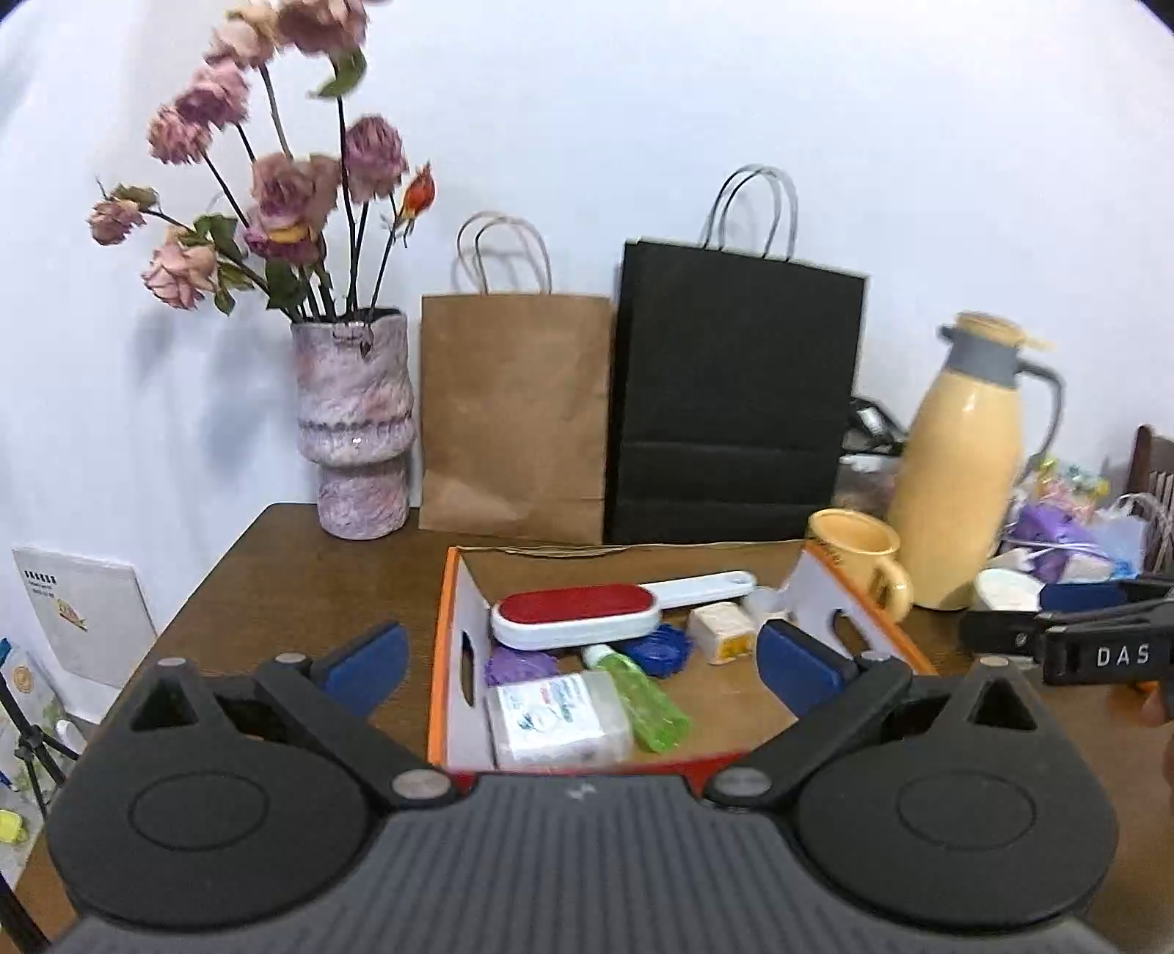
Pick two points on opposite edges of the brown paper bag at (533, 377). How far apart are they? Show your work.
Actual size ≈ 20.5 cm
Endpoints: (420, 371), (609, 382)
Apparent size = √((609 − 420)² + (382 − 371)²) = 189 px
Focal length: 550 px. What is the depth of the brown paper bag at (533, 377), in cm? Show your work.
Distance = focal length × actual size ÷ apparent size = 550 × 20.5 ÷ 189 = 59.7 cm
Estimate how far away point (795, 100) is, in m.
0.492
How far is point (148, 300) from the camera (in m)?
0.530
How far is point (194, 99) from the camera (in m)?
0.247
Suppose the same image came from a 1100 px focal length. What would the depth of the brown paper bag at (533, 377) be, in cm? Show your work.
Distance = focal length × actual size ÷ apparent size = 1100 × 20.5 ÷ 189 = 119.3 cm
